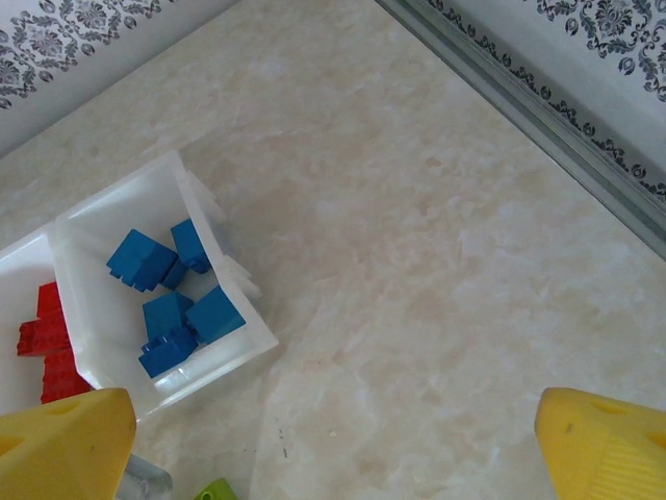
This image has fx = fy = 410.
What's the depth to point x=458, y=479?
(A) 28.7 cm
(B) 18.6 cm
A
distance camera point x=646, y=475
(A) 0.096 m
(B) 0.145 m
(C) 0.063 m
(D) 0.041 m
C
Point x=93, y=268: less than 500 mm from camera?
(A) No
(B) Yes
B
